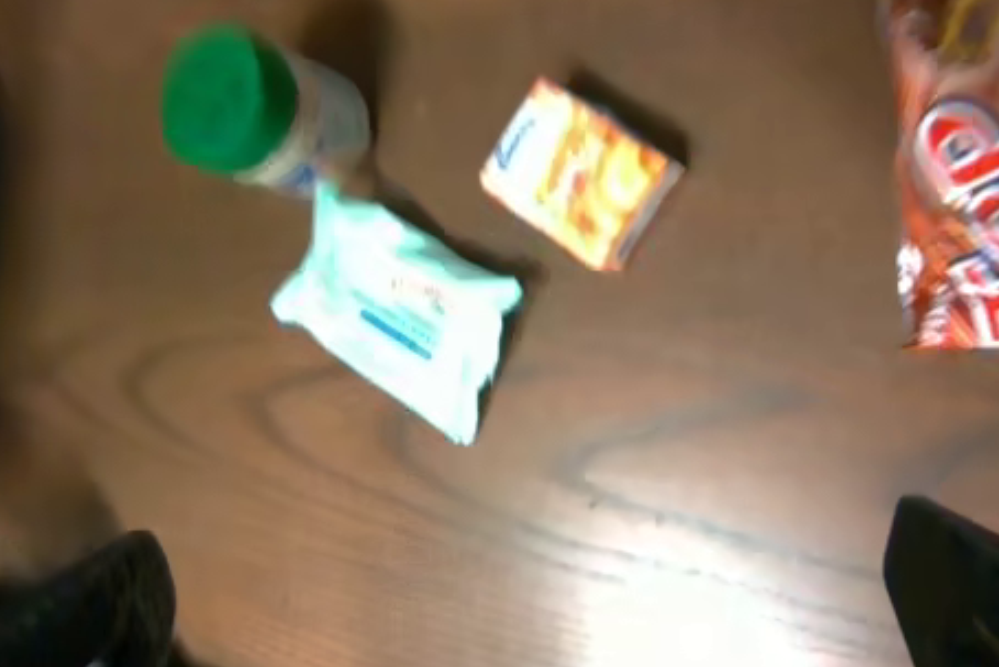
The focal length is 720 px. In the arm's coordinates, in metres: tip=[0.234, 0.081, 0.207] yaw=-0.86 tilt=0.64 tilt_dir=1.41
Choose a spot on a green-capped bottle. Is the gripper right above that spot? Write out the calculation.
Green-capped bottle: pixel (258, 104)
Going straight down, the gripper lands at: (742, 423)
Gap right in the picture ~ -0.181 m
Gap up in the picture ~ 0.130 m
Picture right, in the arm's axes = (cos(yaw), sin(yaw)) = (cos(-0.86), sin(-0.86)) = (0.652, -0.758)
Picture up, in the arm's axes = (-sin(yaw), cos(yaw)) = (0.758, 0.652)
Move = gap right * picture right + gap up * picture up = -0.181 * (0.652, -0.758) + 0.130 * (0.758, 0.652) = (-0.019, 0.222) m
New position = tip + move = (0.234, 0.081) + (-0.019, 0.222) = (0.215, 0.303) m
Length of the move = sqrt((-0.019)**2 + 0.222**2) = 0.223 m
Lined up (within 0.02 m)? 0.223 >= 0.02, so no
